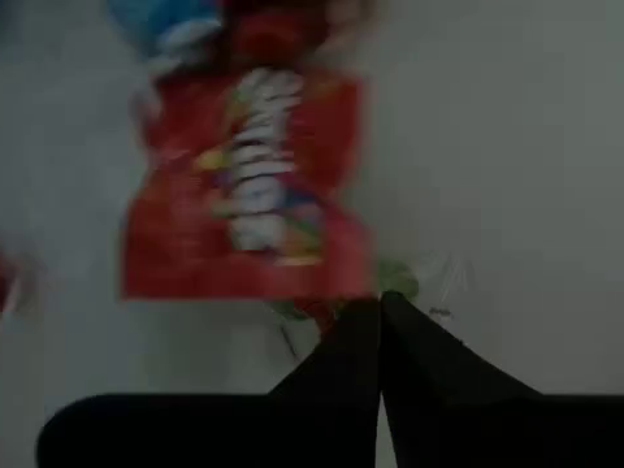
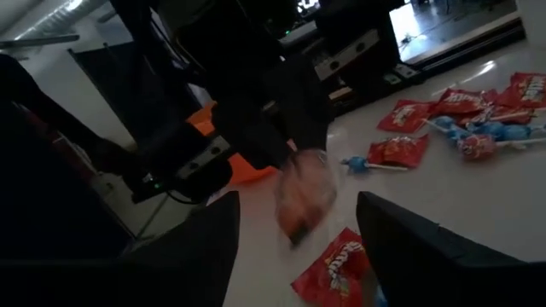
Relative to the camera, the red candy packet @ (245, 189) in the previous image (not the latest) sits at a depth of 0.104 m.
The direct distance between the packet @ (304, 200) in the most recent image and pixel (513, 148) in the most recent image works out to 0.285 m.
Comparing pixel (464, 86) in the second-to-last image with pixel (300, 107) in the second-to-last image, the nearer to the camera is pixel (300, 107) in the second-to-last image.
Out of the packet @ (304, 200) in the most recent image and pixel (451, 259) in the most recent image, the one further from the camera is the packet @ (304, 200) in the most recent image.
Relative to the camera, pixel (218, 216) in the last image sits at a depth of 0.081 m.
